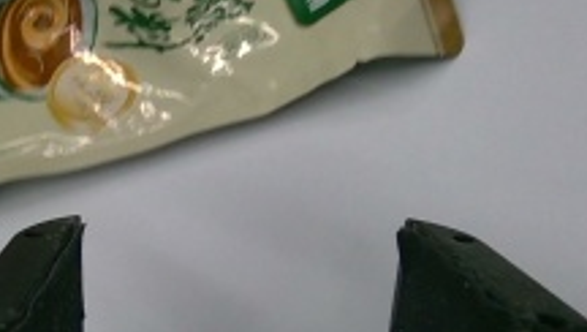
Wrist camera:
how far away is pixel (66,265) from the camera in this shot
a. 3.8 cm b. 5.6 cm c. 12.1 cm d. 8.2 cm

d. 8.2 cm

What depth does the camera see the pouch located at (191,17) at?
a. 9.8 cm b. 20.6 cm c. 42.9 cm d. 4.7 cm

b. 20.6 cm

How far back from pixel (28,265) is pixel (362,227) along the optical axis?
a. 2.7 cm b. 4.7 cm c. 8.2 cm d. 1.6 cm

c. 8.2 cm

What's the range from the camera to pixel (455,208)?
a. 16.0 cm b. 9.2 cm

a. 16.0 cm

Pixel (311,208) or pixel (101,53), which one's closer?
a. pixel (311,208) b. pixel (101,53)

a. pixel (311,208)

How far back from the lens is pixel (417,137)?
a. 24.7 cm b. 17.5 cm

b. 17.5 cm

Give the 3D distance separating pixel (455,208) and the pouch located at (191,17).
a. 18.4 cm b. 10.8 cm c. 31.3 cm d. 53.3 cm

b. 10.8 cm

